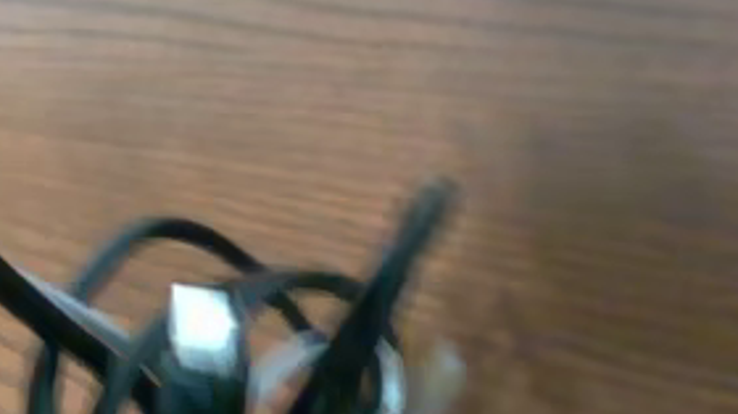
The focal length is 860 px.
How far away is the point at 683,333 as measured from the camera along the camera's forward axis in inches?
9.48

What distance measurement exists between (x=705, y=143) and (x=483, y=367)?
0.089m

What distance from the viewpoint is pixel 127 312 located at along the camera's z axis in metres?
0.311

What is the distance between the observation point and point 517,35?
0.308 meters

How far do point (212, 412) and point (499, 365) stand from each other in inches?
6.00

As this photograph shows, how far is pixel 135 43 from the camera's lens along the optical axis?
0.386 m

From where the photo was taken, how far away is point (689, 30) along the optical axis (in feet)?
0.936

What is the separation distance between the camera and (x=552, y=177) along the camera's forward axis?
277mm

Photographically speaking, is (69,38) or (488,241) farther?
(69,38)

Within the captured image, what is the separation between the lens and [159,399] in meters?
0.112

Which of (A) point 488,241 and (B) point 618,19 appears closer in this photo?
(A) point 488,241

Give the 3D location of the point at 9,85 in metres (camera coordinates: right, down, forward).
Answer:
(-0.181, -0.062, 0.410)

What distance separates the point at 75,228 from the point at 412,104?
0.147 m

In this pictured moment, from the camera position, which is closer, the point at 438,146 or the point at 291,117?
the point at 438,146

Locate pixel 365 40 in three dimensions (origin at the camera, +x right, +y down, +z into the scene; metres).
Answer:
(-0.003, -0.063, 0.333)

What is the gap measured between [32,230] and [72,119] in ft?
0.187

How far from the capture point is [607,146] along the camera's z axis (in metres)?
0.276

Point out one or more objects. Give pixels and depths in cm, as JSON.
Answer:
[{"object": "table", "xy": [691, 90], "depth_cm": 27.5}]
